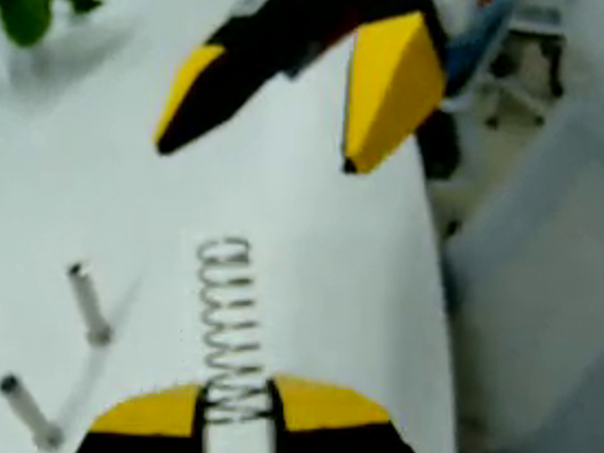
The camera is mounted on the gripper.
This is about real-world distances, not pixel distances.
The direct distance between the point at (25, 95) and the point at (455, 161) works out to ninety-one centimetres.
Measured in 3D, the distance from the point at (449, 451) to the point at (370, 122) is nineteen centimetres.
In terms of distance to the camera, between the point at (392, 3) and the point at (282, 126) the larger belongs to the point at (282, 126).
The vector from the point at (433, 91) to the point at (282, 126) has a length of thirty-five centimetres.
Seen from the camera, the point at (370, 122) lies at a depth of twelve centimetres.
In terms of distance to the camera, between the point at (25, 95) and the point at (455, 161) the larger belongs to the point at (455, 161).
